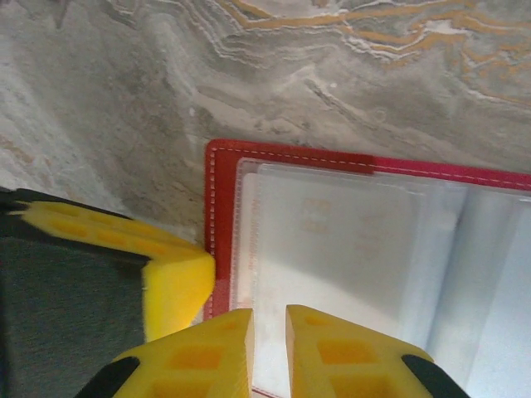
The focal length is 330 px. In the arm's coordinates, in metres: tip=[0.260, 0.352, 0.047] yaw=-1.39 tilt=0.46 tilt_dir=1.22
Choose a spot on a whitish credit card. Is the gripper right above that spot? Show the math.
Whitish credit card: at (332, 240)
Spot straight below the gripper: (297, 283)
Gap right in the image: about 0.012 m
Gap up in the image: about 0.017 m
Image right, in the arm's axes = (cos(yaw), sin(yaw)) = (cos(-1.39), sin(-1.39)) = (0.180, -0.984)
Image up, in the arm's axes = (-sin(yaw), cos(yaw)) = (0.984, 0.180)
Move = gap right * image right + gap up * image up = 0.012 * (0.180, -0.984) + 0.017 * (0.984, 0.180) = (0.019, -0.009) m
Target = tip + move = (0.260, 0.352) + (0.019, -0.009) = (0.279, 0.343) m
Length of the move = sqrt(0.019^2 + (-0.009)^2) = 0.021 m
Lined up (within 0.02 m)? 0.021 >= 0.02, so no
